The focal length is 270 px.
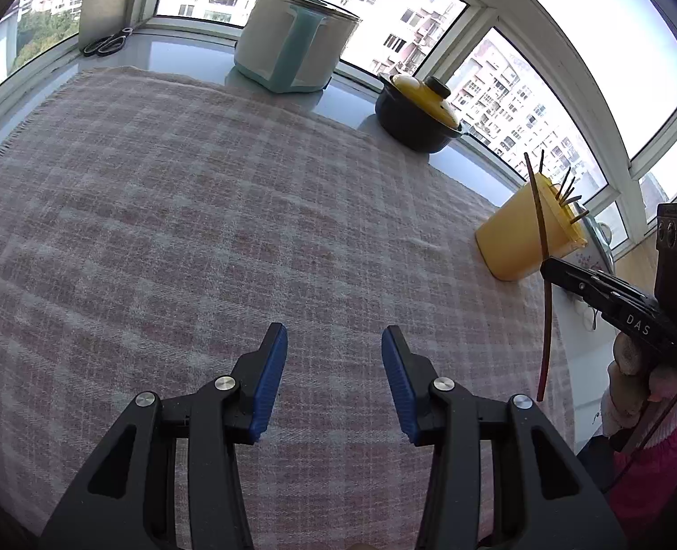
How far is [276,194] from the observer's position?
0.242m

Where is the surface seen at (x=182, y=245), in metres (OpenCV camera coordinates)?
(-0.115, -0.020, 0.179)

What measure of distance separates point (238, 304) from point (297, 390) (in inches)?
2.80

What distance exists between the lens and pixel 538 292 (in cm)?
42.5

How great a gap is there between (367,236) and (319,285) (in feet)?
0.270

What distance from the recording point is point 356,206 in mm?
284

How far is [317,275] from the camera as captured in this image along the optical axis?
0.729ft

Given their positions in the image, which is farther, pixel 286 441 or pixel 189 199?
pixel 189 199

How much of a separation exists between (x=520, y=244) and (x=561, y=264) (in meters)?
0.169

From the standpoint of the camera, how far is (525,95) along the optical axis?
52.44 inches

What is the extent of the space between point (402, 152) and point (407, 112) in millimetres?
67

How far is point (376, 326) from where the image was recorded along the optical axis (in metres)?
0.226

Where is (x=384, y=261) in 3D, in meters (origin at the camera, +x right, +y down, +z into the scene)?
(0.045, -0.013, 0.266)

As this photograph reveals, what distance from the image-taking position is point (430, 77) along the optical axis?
1.175 ft

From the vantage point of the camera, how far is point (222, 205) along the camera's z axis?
0.210 meters

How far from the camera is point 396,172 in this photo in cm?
35.7

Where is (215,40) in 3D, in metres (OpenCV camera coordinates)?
(-0.247, -0.468, 0.358)

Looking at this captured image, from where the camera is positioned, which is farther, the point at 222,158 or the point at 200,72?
the point at 200,72

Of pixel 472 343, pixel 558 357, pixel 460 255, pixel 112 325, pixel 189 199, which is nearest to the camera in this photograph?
pixel 112 325

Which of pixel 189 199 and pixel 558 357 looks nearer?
pixel 189 199

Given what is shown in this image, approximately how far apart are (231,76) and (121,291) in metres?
0.352

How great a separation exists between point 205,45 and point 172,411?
1.933ft

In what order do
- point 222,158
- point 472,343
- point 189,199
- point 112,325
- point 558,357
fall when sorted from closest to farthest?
point 112,325
point 189,199
point 222,158
point 472,343
point 558,357
